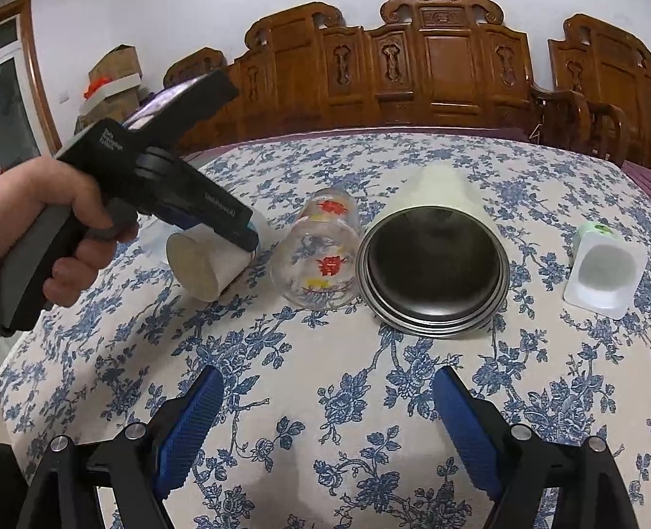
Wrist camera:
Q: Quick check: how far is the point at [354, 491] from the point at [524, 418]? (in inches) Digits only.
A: 4.0
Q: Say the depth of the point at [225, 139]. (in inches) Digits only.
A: 59.6
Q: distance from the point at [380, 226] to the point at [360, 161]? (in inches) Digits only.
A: 14.1
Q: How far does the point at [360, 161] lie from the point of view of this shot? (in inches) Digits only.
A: 18.9
